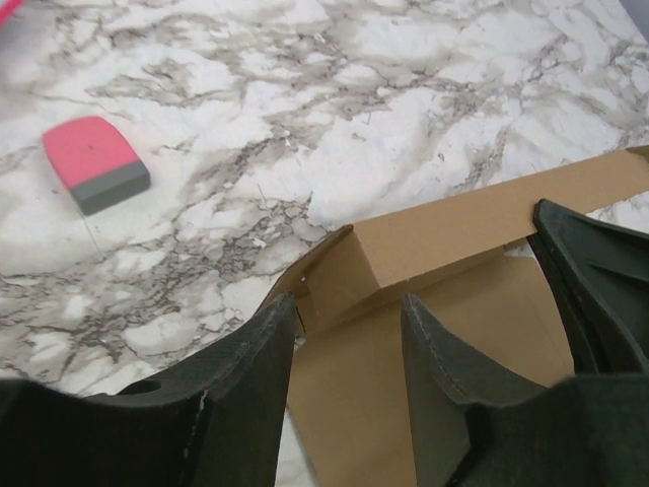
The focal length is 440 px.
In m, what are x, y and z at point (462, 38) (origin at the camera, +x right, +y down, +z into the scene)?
(0.148, -0.219, 0.456)

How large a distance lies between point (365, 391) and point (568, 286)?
150 millimetres

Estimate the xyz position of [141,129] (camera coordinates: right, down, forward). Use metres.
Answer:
(-0.123, -0.078, 0.313)

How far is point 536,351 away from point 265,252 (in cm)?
23.2

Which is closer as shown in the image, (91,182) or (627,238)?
(627,238)

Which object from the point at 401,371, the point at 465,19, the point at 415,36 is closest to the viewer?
the point at 401,371

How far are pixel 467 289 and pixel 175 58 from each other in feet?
0.938

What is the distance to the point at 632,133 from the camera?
1.621ft

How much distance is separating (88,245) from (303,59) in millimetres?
224

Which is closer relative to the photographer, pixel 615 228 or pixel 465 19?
pixel 615 228

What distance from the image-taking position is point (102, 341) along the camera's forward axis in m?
0.260

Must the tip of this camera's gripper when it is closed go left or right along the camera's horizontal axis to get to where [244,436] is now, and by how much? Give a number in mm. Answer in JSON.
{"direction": "left", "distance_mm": 23}

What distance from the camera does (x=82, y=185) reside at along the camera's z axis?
0.266 metres

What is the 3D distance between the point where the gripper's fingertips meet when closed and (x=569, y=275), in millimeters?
118

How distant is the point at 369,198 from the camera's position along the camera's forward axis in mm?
347

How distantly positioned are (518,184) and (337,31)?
263 mm

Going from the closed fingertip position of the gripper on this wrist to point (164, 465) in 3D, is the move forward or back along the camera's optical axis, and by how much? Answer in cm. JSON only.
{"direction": "back", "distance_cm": 9.1}

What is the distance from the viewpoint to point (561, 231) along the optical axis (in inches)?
7.94

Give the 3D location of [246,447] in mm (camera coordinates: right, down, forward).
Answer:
(-15, 41, 89)

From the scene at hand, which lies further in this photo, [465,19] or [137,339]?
[465,19]

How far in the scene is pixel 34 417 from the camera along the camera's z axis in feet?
0.127

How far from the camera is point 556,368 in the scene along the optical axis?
343 mm

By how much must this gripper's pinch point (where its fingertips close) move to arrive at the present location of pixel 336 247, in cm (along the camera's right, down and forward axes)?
(-0.2, -1.9, 4.1)

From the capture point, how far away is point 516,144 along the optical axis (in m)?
0.423

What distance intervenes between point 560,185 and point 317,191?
173 mm

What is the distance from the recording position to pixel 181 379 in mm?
80

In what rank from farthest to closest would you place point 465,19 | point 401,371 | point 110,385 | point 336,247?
point 465,19 > point 401,371 > point 110,385 > point 336,247
